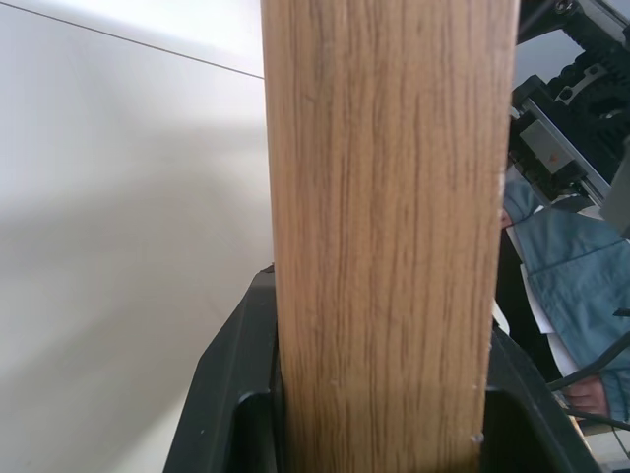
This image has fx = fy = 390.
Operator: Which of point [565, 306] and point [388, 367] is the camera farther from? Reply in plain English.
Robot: Point [565, 306] is the more distant one.
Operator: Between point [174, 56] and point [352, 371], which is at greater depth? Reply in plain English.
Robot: Point [174, 56].
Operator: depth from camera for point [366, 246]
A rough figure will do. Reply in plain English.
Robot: Estimated at 6 cm.
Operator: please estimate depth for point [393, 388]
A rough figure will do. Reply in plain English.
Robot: It's 6 cm away.
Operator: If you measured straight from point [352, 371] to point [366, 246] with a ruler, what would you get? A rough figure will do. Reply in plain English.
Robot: They're about 2 cm apart.
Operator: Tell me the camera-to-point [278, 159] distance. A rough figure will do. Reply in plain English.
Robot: Approximately 6 cm.
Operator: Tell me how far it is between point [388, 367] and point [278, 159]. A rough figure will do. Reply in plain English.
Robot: About 4 cm apart.
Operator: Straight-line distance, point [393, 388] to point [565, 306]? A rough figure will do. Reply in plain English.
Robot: It's about 103 cm.
